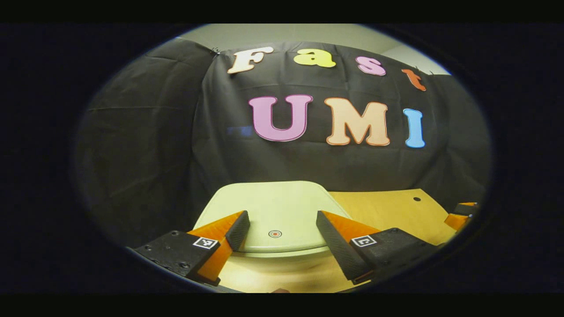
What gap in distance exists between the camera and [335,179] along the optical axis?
74.8 cm

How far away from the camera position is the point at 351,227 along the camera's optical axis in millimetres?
98

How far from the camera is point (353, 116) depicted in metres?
0.589

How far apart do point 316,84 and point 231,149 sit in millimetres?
640

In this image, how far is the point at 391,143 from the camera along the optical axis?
57.8 centimetres

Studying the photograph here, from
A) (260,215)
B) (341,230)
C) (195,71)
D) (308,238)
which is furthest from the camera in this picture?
(195,71)

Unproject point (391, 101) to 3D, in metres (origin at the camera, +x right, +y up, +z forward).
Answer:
(0.581, 0.357, 0.506)

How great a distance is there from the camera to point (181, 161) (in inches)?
25.79

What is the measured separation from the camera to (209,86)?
0.712 m

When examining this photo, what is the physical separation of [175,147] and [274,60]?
0.795m

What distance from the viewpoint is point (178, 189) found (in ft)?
2.056

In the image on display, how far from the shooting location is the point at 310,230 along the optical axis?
0.478ft

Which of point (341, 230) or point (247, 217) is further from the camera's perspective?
point (247, 217)

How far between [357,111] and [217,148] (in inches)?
33.68

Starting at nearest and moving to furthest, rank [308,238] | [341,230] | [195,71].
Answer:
1. [341,230]
2. [308,238]
3. [195,71]

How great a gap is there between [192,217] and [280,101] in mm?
991

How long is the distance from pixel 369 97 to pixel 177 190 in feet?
3.932

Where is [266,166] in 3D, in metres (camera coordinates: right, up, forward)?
(-0.089, -0.041, 0.803)

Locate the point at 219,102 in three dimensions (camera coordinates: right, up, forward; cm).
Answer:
(-38.1, 40.0, 72.1)

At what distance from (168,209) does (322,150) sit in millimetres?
917

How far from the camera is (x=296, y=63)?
607mm

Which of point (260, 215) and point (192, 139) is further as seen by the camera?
point (192, 139)

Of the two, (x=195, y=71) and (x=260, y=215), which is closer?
(x=260, y=215)
